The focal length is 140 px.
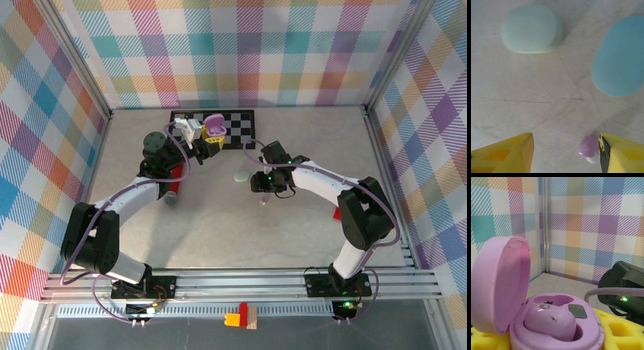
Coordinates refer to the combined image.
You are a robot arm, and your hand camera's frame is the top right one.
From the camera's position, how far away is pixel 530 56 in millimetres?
158

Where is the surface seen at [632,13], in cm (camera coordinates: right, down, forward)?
(6.3, -6.2, 11.5)

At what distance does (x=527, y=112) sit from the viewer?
6.63 inches

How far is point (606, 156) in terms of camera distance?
3.06 inches

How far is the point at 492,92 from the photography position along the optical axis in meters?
0.185

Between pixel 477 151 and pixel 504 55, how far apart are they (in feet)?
0.410

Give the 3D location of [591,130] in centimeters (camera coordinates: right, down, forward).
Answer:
(3.4, 4.5, 14.1)

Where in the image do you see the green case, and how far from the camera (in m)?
(531, 28), 0.124 m

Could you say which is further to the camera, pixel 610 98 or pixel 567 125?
pixel 567 125

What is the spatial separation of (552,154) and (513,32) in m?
0.135

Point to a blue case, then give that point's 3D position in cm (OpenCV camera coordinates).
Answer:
(626, 54), at (4.9, -2.3, 9.8)

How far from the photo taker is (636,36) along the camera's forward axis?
0.095 meters

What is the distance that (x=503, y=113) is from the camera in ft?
0.598

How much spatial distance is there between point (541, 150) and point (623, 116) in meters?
0.102

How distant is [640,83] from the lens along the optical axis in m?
0.098

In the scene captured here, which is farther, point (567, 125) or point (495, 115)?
point (495, 115)

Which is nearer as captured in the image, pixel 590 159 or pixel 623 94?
pixel 623 94

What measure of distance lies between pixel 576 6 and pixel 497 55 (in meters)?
0.107

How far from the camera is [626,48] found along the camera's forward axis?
0.098 meters
